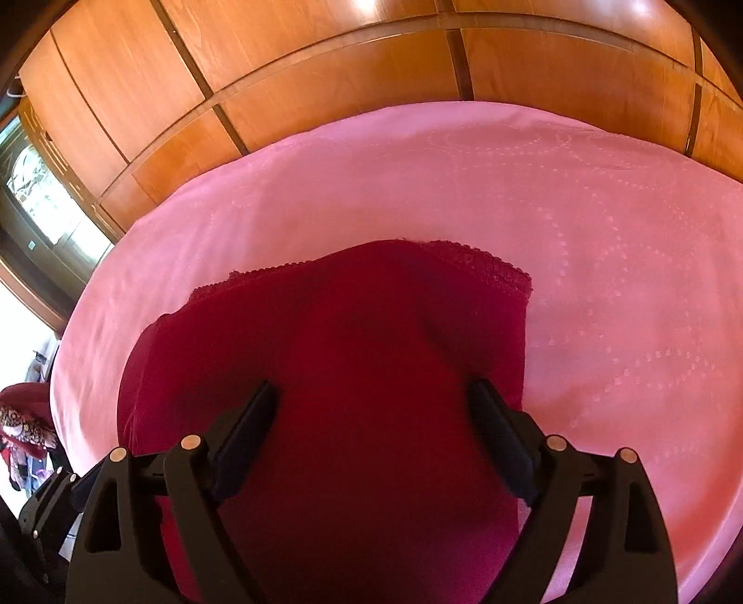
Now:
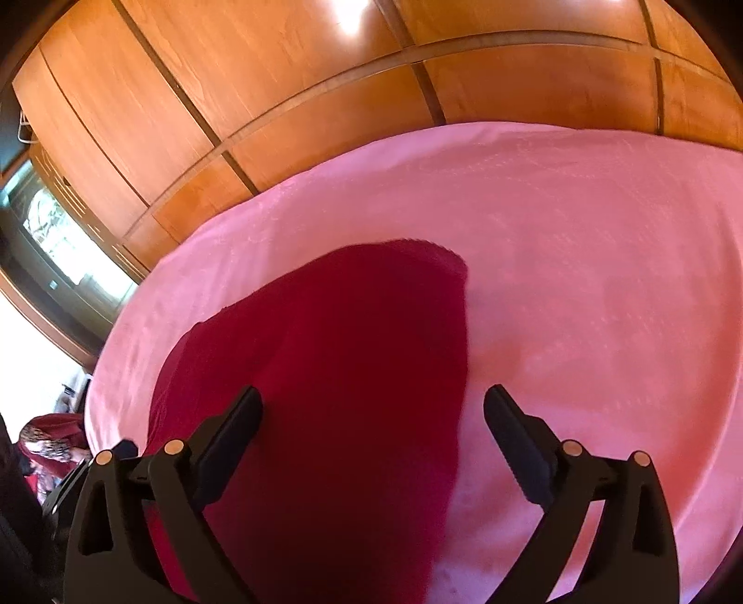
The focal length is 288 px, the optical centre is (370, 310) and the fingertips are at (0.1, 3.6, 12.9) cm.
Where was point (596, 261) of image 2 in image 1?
[648, 283]
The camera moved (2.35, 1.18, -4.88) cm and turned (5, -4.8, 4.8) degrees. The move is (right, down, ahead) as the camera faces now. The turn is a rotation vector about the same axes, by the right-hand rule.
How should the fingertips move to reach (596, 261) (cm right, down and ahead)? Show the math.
In image 1: (648, 283)
Lens distortion: too large to triangulate
Depth: about 14.3 cm
Right of the camera: about 14.8 cm
Down from the camera: about -3.2 cm
From the fingertips = (right, down, depth) - fingertips = (14.8, -3.2, 14.3) - (0.1, 3.6, 12.9) = (14.7, -6.8, 1.4) cm
Would the fingertips close on that exact spot? no
